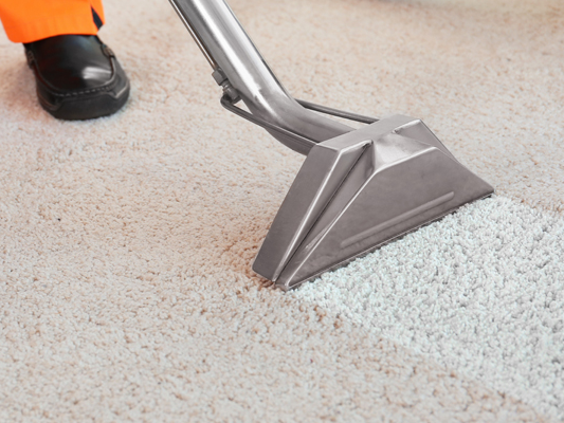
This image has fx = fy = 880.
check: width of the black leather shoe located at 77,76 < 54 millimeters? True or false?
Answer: False.
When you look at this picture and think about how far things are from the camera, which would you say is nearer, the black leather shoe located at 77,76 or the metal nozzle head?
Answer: metal nozzle head
